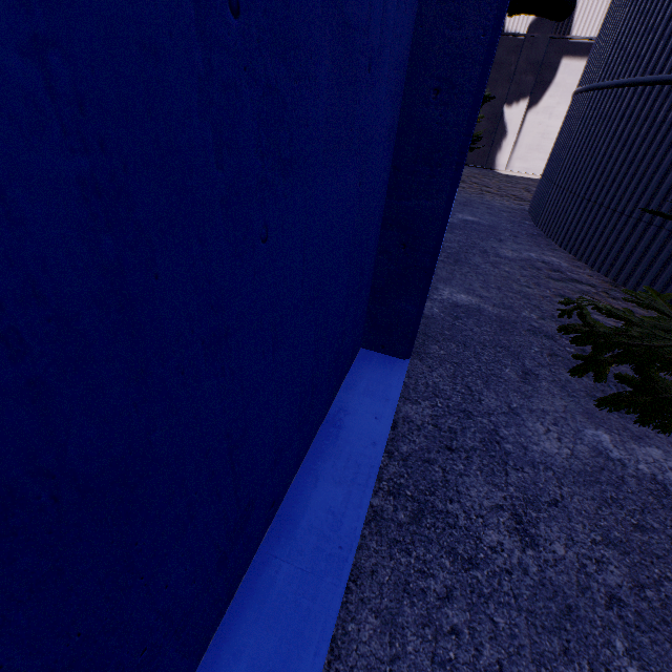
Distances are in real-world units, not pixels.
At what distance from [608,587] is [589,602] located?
0.17 metres

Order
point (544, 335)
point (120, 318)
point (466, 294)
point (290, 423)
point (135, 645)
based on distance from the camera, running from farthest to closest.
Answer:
point (466, 294), point (544, 335), point (290, 423), point (135, 645), point (120, 318)

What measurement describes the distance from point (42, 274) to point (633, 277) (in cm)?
720

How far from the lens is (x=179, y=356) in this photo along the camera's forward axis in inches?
30.9

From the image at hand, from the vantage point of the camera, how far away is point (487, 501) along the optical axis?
2227 millimetres

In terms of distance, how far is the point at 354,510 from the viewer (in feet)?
6.72

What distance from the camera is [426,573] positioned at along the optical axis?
1.85 metres

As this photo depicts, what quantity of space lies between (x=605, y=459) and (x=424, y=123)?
9.30 ft

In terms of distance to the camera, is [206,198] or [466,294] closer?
[206,198]

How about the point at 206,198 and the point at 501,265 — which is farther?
the point at 501,265

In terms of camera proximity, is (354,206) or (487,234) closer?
(354,206)

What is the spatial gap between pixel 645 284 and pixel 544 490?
481cm

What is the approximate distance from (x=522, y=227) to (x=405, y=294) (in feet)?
22.4

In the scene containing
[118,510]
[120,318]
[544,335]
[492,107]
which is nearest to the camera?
[120,318]

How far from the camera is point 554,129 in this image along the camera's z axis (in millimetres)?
15375

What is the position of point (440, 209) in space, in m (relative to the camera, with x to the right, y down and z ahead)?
(0.78, -0.95, 2.52)

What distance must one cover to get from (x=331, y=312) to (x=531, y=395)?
230 centimetres

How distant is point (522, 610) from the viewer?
5.73 feet

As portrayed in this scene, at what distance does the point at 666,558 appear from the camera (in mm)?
2029

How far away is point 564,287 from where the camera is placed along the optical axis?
5320 millimetres

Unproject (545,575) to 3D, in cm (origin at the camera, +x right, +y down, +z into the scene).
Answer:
(118, 135, 189)

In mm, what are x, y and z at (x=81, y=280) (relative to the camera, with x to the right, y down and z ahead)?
(-393, -85, 519)

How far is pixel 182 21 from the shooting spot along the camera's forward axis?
0.57m
